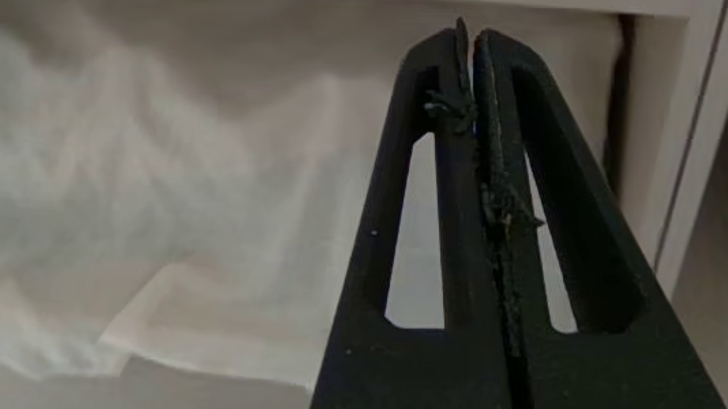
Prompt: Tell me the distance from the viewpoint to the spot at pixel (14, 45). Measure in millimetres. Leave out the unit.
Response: 798

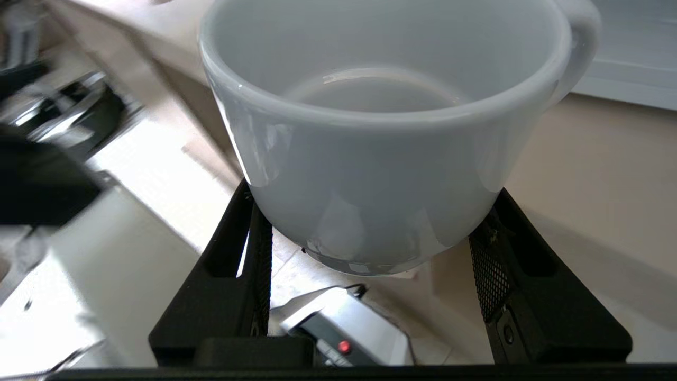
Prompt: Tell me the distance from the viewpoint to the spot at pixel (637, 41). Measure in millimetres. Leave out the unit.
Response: 295

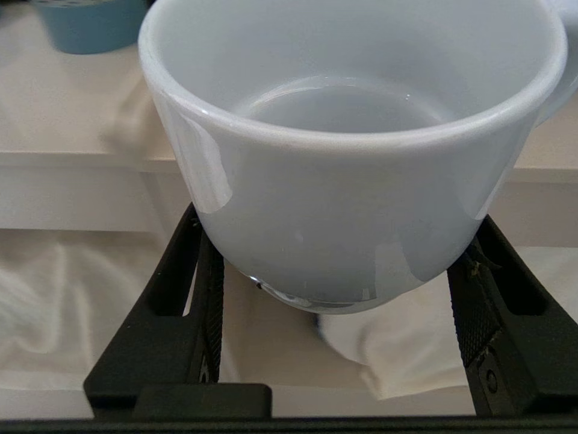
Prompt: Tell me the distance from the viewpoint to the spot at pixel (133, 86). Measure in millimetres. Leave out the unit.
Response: 322

